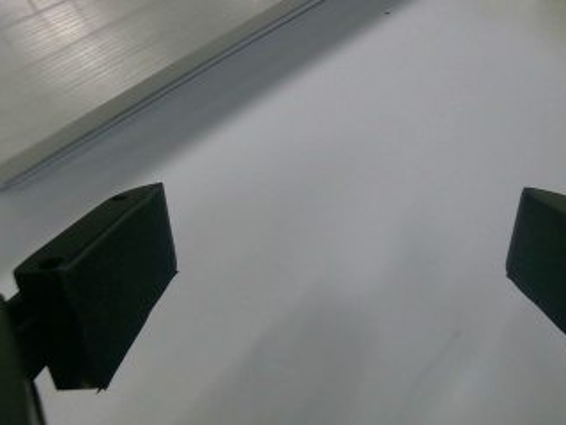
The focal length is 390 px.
How far away from the viewer does the spot at pixel [76, 296] sit? Measure in millimetres. Digits only.
68
From the camera's point of view, which is nearer: the spot at pixel [84, 330] or the spot at pixel [473, 167]?
spot at pixel [84, 330]
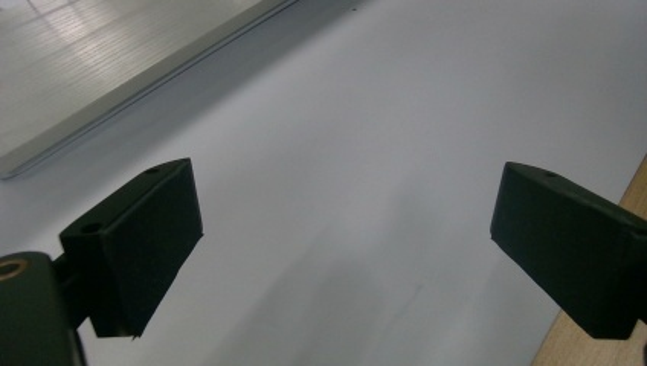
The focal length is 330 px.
How far away from the viewer does the spot at pixel [257, 279] sit? Measure in millimetres. Digits only.
140
From the camera's point of view, which is nearer: the spot at pixel [304, 54] or the spot at pixel [70, 174]?
spot at pixel [70, 174]
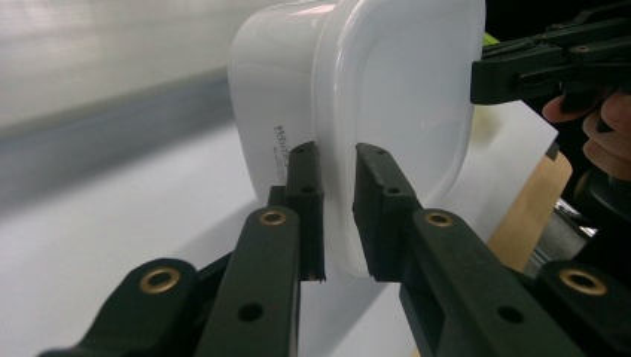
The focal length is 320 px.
How far away from the viewer does the spot at pixel [207, 51] sit? Measure in millimetres. Digits only.
259
From the camera's point of view, which is nearer: the spot at pixel [116, 182] or the spot at pixel [319, 107]?
spot at pixel [319, 107]
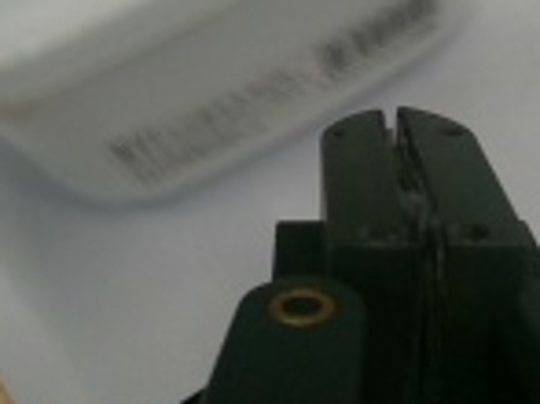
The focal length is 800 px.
How far away from the viewer does the spot at pixel [9, 365] sit? Measure in millimetres. Digits only.
172
From the camera's point of view, which is nearer: the spot at pixel [405, 314] or the spot at pixel [115, 391]?
spot at pixel [405, 314]
